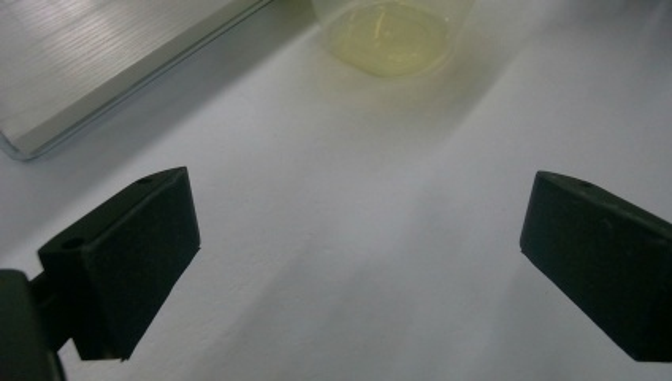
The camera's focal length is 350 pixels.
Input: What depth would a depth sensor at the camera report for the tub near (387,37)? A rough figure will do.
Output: 21cm.
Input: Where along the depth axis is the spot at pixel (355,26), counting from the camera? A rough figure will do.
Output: 21cm.
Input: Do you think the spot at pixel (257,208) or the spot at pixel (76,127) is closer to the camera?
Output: The spot at pixel (257,208).
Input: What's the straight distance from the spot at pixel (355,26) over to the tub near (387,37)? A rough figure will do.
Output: 2cm.
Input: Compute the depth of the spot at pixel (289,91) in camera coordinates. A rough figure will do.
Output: 19cm.
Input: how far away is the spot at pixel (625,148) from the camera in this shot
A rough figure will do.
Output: 16cm.
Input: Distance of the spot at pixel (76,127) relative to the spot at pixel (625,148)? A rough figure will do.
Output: 27cm.
